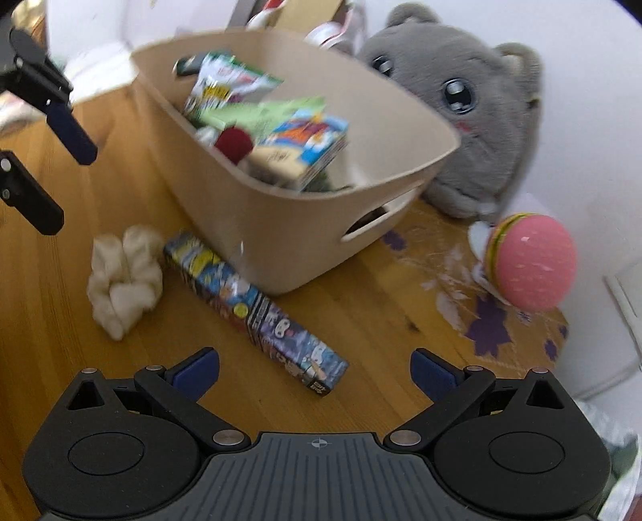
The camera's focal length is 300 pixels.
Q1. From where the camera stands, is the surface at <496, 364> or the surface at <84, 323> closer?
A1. surface at <84, 323>

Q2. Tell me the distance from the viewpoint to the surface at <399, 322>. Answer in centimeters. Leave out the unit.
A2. 24.7

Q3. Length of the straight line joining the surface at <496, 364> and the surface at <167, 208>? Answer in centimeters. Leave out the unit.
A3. 34.9

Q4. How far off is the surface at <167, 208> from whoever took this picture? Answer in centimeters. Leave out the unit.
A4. 24.8

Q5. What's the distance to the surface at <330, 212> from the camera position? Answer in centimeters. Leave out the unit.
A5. 14.3

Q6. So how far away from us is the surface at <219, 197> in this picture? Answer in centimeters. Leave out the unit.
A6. 15.2

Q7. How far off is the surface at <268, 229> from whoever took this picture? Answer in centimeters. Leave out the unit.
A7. 14.8

